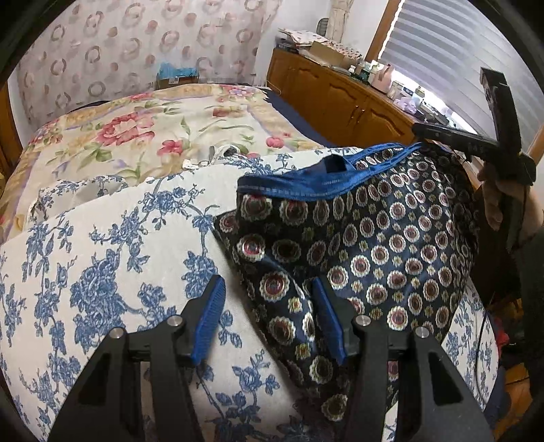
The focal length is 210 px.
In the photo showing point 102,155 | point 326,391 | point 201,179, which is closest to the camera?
point 326,391

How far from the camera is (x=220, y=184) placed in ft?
0.57

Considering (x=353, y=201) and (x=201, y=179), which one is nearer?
(x=353, y=201)

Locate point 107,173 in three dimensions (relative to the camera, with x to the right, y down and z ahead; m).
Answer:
(-0.477, -0.155, 0.462)

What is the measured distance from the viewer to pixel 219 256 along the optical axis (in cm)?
13.8

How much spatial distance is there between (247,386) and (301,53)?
186.4 centimetres

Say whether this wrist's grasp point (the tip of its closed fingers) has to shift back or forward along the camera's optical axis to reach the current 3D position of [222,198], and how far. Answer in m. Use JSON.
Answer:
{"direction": "forward", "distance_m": 0.037}

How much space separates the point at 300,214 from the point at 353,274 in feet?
0.20

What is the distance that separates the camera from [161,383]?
0.141 feet

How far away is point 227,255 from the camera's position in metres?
0.14

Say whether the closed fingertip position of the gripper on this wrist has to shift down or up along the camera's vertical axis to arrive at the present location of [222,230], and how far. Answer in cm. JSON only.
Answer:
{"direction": "up", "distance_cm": 3.2}

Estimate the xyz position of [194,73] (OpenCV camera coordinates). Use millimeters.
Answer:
(-579, -1161, 1204)

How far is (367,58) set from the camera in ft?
3.70

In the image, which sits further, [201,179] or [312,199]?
[201,179]

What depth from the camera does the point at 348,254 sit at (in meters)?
0.13

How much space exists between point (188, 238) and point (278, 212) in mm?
74

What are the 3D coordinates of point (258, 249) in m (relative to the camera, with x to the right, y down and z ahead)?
(-0.006, 0.012, 0.107)

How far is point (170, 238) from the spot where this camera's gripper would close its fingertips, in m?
0.07

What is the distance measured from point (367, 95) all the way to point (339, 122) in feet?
0.94

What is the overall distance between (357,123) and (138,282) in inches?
53.17

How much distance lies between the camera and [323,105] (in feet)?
4.17

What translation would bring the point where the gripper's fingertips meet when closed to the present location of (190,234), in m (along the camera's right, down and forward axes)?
(-0.057, -0.029, 0.011)

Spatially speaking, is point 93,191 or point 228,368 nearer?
point 228,368

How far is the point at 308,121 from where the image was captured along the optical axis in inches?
57.15

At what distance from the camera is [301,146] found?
29.35 inches

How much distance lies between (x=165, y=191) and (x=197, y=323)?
11.8cm

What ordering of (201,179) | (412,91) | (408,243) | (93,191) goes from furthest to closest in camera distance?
(412,91)
(93,191)
(201,179)
(408,243)
